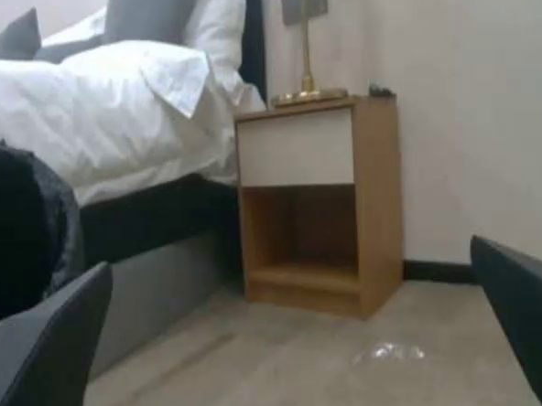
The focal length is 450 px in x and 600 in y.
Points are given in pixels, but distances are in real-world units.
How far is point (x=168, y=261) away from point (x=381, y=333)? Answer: 0.601 meters
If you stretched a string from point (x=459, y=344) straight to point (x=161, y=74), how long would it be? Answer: 0.864 meters
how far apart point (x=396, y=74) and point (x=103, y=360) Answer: 1.045 meters
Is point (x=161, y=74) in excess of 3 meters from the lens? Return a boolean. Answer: False
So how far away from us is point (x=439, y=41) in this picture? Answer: 1.334 meters
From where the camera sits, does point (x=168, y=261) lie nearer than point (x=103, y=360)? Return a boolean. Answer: False
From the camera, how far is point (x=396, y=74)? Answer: 1.415 meters
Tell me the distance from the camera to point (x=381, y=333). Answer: 1.125 meters
